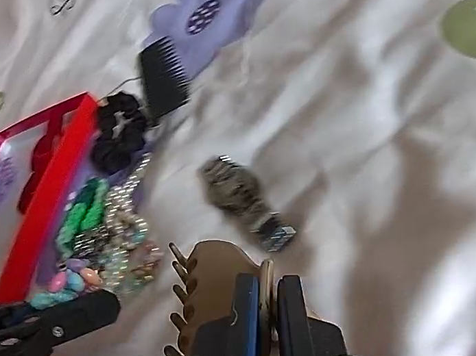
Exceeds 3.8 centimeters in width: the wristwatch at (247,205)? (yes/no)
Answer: No.
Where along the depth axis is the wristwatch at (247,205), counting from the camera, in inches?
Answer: Roughly 10 inches.
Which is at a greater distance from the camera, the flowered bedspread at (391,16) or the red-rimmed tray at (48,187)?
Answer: The red-rimmed tray.
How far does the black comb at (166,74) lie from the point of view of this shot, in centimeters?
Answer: Roughly 41 centimeters.
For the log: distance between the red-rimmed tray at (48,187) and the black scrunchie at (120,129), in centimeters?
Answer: Roughly 9 centimeters.
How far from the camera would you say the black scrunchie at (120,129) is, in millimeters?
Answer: Roughly 377 millimeters.
